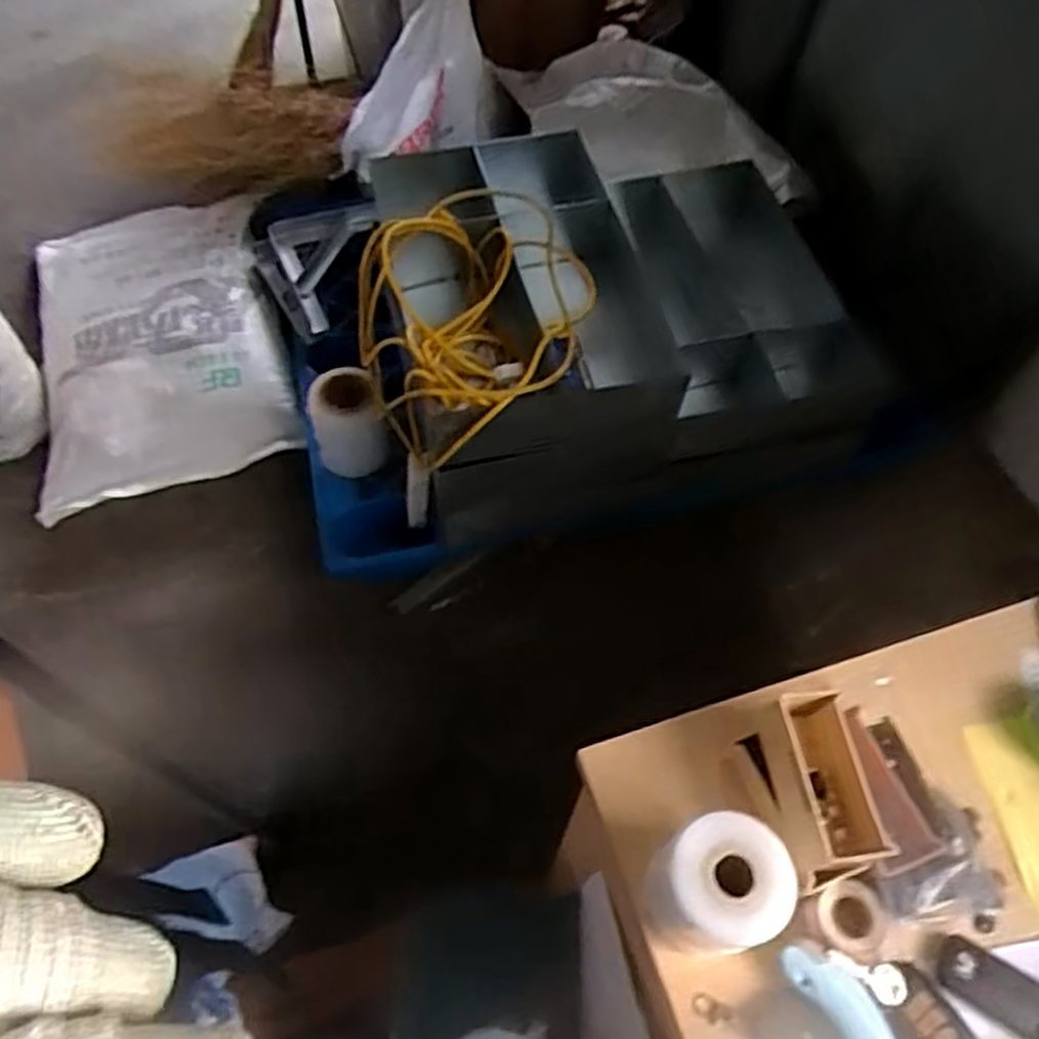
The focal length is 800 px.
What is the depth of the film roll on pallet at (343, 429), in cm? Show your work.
Edges: (333, 369), (364, 477)
Physical size ≈ 19.6 cm
Size in the image = √((364 − 333)² + (477 − 369)²) = 112 px
Distance from the camera = focal length × physical size ÷ size in the image = 800 × 19.6 ÷ 112 = 140.0 cm
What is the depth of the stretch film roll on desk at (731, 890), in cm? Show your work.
Edges: (645, 881), (799, 882)
Physical size ≈ 9.8 cm
Size in the image = √((799 − 645)² + (882 − 881)²) = 154 px
Distance from the camera = focal length × physical size ÷ size in the image = 800 × 9.8 ÷ 154 = 50.9 cm
